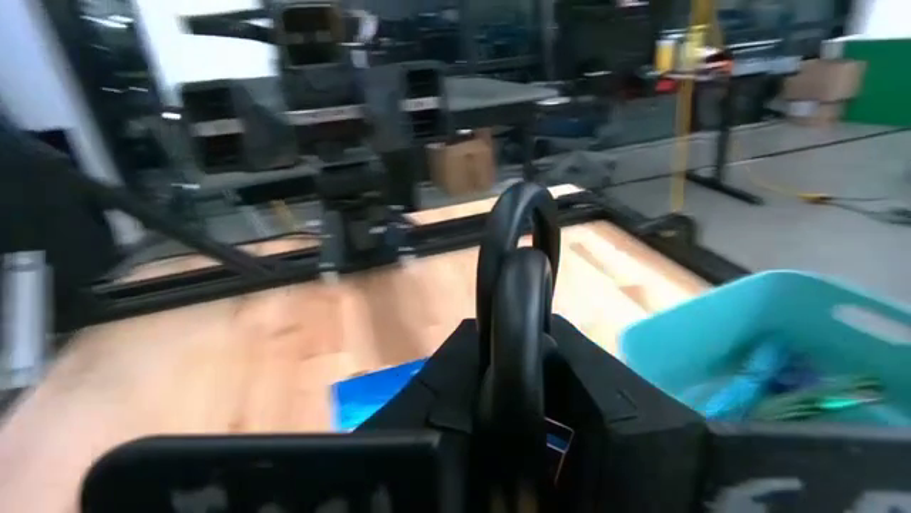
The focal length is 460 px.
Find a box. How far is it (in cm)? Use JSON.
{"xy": [463, 164], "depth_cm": 325.7}
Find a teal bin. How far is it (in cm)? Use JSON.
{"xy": [846, 328], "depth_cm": 35.9}
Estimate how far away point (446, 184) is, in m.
3.281
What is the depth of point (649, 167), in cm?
361.3
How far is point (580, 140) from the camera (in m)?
3.404
